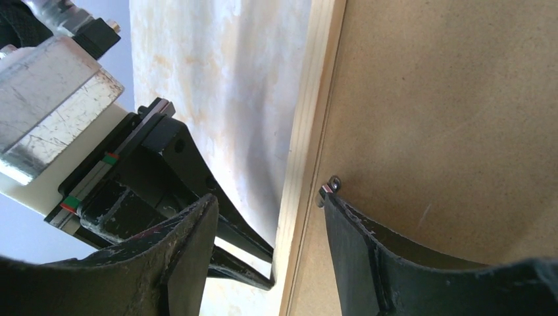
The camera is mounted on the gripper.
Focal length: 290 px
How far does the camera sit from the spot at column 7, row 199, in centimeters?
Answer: 50.2 centimeters.
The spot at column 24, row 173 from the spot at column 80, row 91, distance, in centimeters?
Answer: 2.8 centimeters.
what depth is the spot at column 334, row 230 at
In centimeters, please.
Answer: 12.9 centimeters.
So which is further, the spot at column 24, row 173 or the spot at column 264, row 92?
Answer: The spot at column 264, row 92.
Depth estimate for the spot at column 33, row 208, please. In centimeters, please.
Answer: 11.5 centimeters.
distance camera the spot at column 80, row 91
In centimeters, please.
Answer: 8.7 centimeters.
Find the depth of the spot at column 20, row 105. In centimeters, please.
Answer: 7.7 centimeters.
